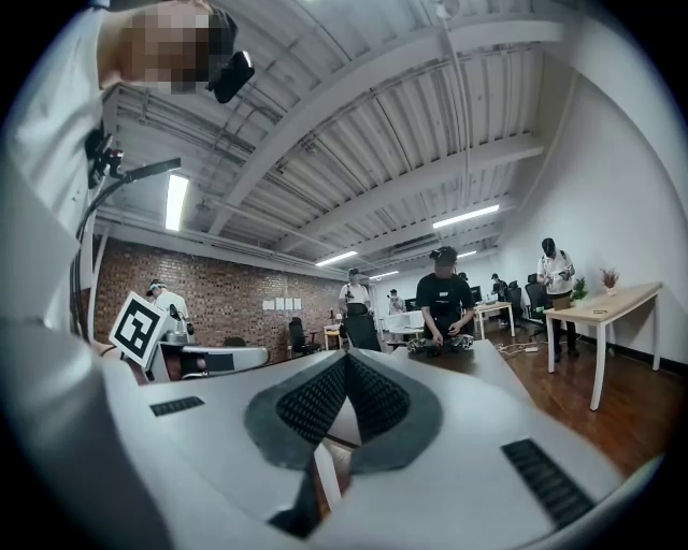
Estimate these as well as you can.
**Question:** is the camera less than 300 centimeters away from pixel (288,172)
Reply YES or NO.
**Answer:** YES

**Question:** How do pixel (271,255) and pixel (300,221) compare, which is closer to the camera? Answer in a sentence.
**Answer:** Pixel (300,221) is the nearer one.

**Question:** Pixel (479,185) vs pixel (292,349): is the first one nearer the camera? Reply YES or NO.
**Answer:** YES

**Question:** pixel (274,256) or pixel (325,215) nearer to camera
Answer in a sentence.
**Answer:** Pixel (325,215) is in front.

